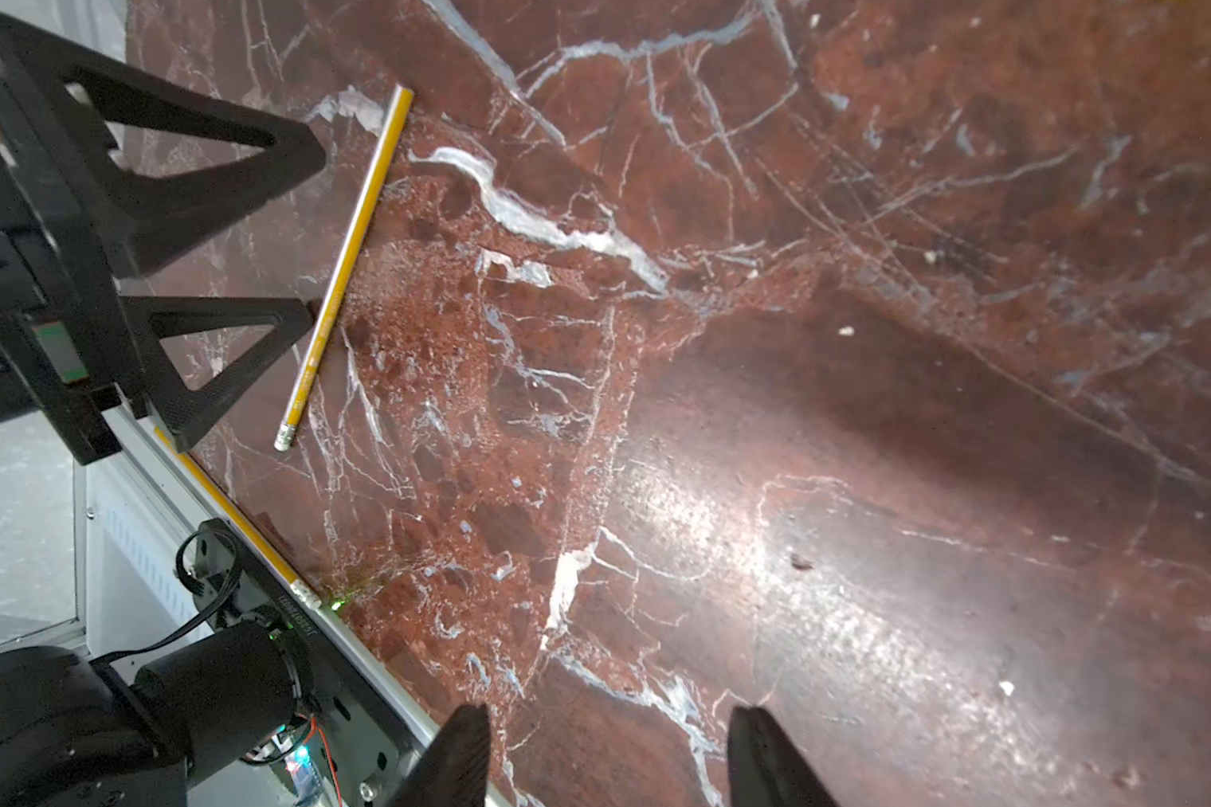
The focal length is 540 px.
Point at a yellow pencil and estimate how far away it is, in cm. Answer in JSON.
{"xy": [398, 103], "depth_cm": 21.7}
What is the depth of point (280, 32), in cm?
25.2
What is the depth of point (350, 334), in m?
0.258
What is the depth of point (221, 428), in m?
0.333
